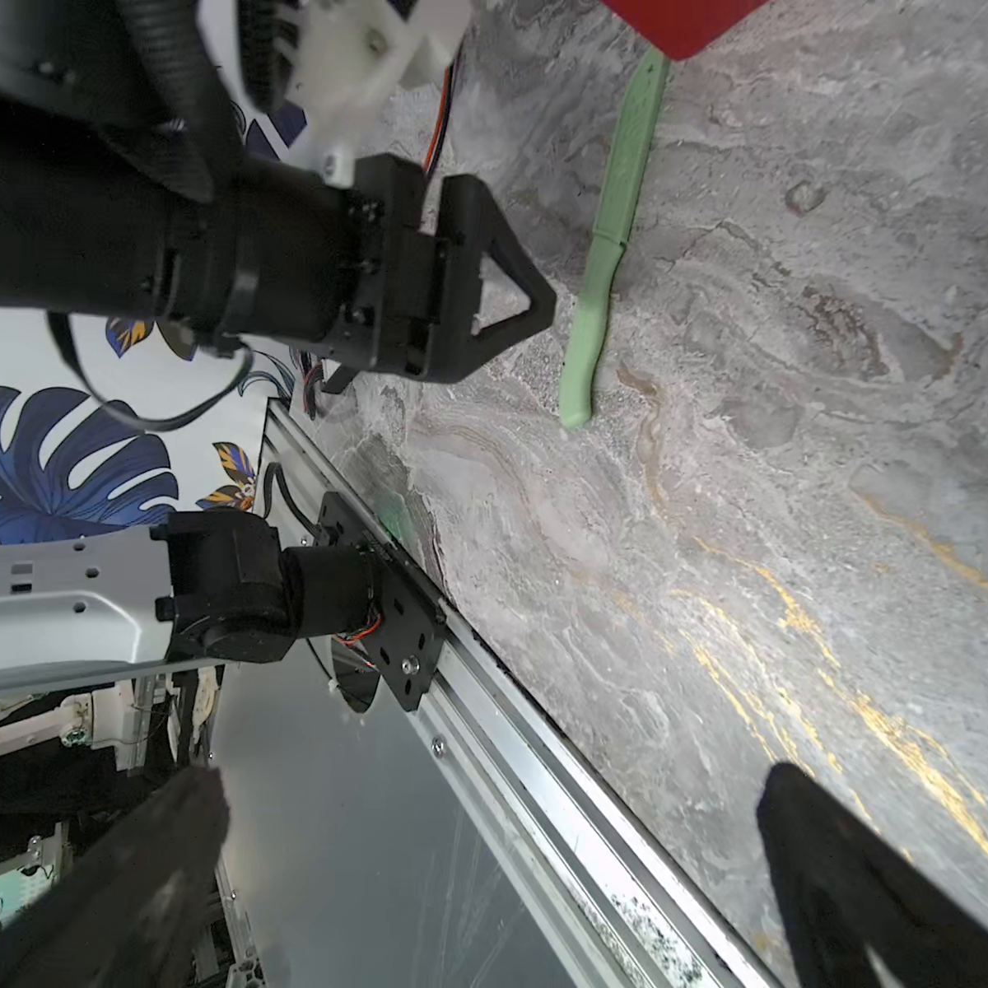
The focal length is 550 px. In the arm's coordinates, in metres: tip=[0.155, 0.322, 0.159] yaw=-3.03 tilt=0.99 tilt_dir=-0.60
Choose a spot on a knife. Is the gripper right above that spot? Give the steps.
Knife: at (612, 232)
Where the gripper would land: (827, 675)
Error right in the picture ≈ -0.080 m
Error up in the picture ≈ 0.182 m
Picture right, in the arm's axes = (cos(yaw), sin(yaw)) = (cos(-3.03), sin(-3.03)) = (-0.994, -0.111)
Picture up, in the arm's axes = (-sin(yaw), cos(yaw)) = (0.111, -0.994)
Move = error right * picture right + error up * picture up = -0.080 * (-0.994, -0.111) + 0.182 * (0.111, -0.994) = (0.100, -0.172) m
Goal = tip + move = (0.155, 0.322) + (0.100, -0.172) = (0.255, 0.150) m
Length of the move = sqrt(0.100^2 + (-0.172)^2) = 0.199 m
Lined up (within 0.02 m)? 0.199 >= 0.02, so no
